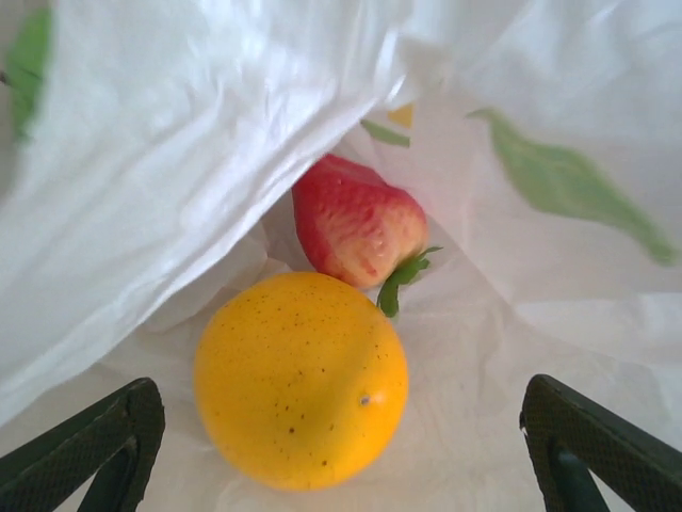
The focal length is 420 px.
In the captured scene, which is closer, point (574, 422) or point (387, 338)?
point (574, 422)

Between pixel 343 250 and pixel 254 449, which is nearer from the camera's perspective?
pixel 254 449

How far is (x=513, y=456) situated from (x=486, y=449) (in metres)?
0.016

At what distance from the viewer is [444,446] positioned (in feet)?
0.717

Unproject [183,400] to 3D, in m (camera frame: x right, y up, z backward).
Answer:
(-0.064, -0.062, -0.174)

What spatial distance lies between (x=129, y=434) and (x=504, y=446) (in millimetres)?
207

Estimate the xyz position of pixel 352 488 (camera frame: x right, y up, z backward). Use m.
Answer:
(0.007, -0.112, -0.196)

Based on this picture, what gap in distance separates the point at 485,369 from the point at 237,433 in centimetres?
15.2

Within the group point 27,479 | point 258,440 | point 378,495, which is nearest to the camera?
point 27,479

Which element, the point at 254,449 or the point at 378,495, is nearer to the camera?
the point at 254,449

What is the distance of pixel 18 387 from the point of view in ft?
0.489

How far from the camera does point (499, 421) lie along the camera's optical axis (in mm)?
227

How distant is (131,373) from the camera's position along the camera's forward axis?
16.8cm

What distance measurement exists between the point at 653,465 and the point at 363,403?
0.085 m

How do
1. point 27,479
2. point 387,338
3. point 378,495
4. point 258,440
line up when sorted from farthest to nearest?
point 378,495 → point 387,338 → point 258,440 → point 27,479

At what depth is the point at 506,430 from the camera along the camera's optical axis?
0.227 m

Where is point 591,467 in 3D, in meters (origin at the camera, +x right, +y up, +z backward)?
(0.045, -0.038, -0.072)

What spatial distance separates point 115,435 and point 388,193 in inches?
5.42

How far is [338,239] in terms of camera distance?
0.577 ft

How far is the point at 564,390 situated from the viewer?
0.269 feet

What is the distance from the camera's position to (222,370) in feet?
0.446

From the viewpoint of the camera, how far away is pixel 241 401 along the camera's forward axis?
0.131m

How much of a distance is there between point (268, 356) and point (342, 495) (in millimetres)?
103
